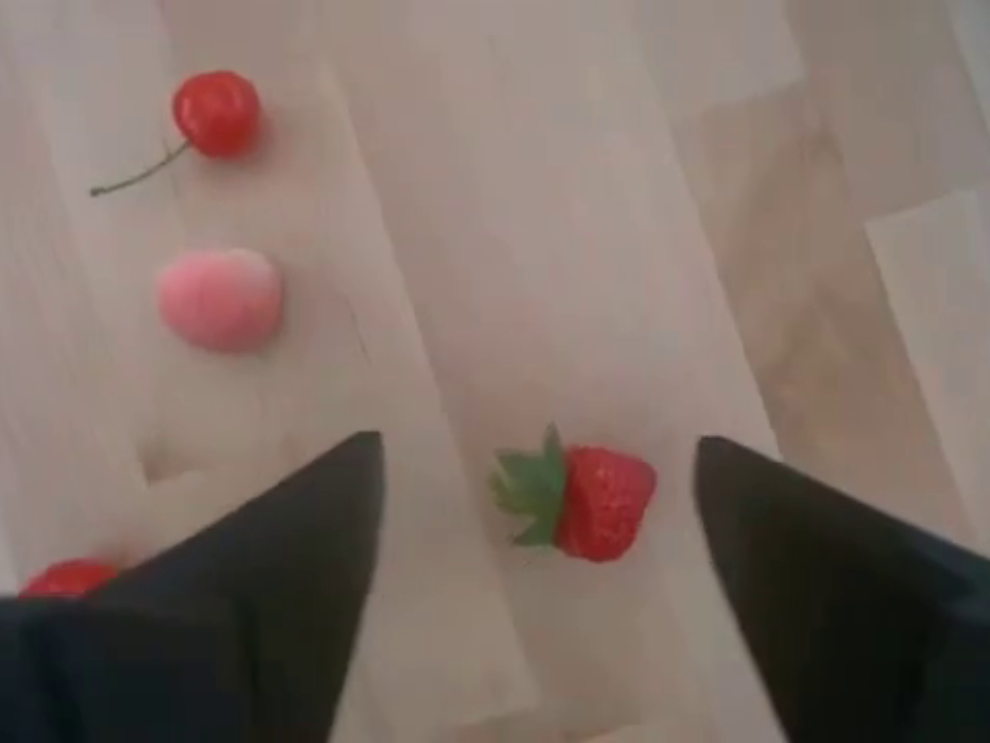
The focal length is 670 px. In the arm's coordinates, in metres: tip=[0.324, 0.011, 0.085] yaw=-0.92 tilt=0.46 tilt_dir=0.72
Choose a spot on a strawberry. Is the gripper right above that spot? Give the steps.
Strawberry: pixel (582, 498)
Where the gripper would land: (529, 466)
Error right in the picture ≈ 0.015 m
Error up in the picture ≈ -0.009 m
Picture right, in the arm's axes = (cos(yaw), sin(yaw)) = (cos(-0.92), sin(-0.92)) = (0.606, -0.796)
Picture up, in the arm's axes = (-sin(yaw), cos(yaw)) = (0.796, 0.606)
Move = error right · picture right + error up · picture up = 0.015 · (0.606, -0.796) + (-0.009) · (0.796, 0.606) = (0.002, -0.017) m
New position = tip + move = (0.324, 0.011) + (0.002, -0.017) = (0.326, -0.006) m
Length of the move = √(0.002² + (-0.017)²) = 0.017 m
Lined up (within 0.02 m)? 0.017 < 0.02, so yes
